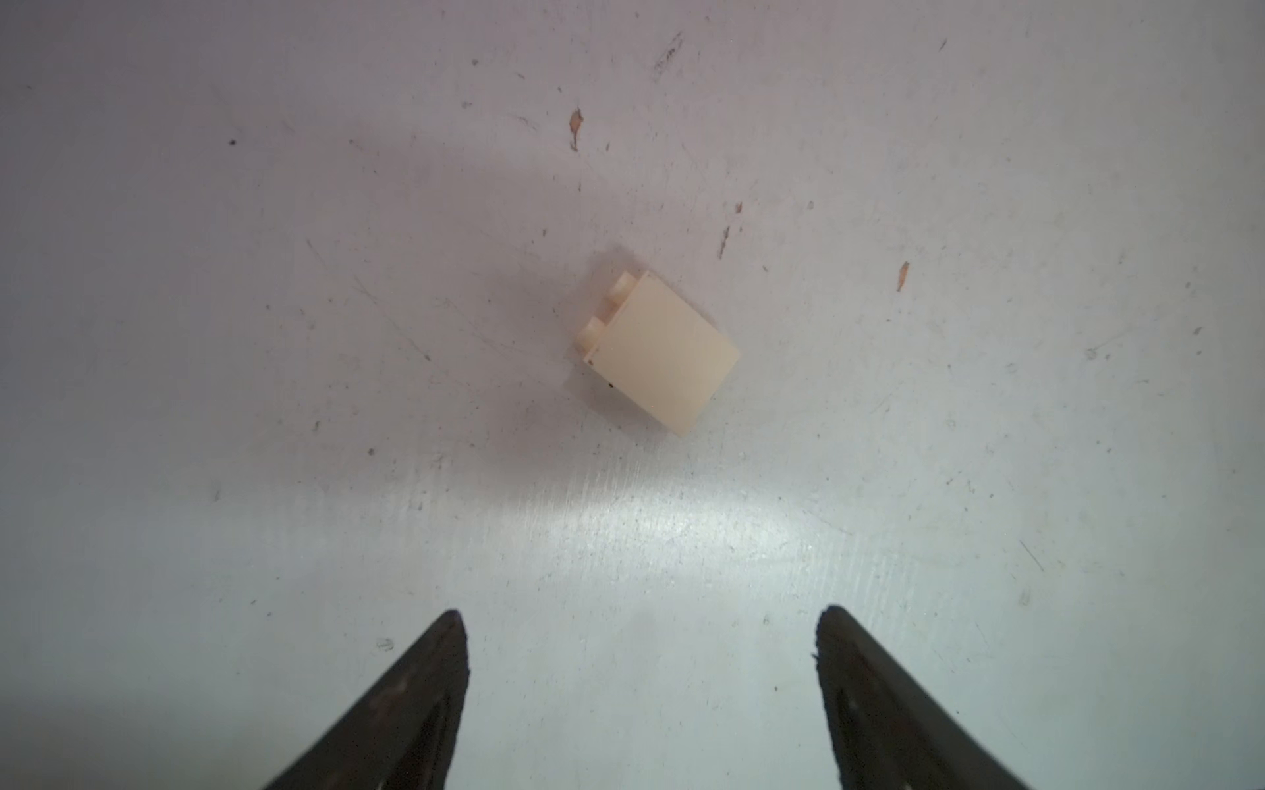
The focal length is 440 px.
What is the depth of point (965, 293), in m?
0.16
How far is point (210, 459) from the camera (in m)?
0.13
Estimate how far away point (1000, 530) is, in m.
0.18
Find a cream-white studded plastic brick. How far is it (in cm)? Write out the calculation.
Position in the image: (665, 357)
Opposite edges: (613, 315), (714, 392)
Size in pixels = √((714 − 613)² + (392 − 315)²) = 127 px
True size ≈ 3.8 cm
Depth = focal length × true size / size in pixels = 440 × 3.8 / 127 = 13.2 cm
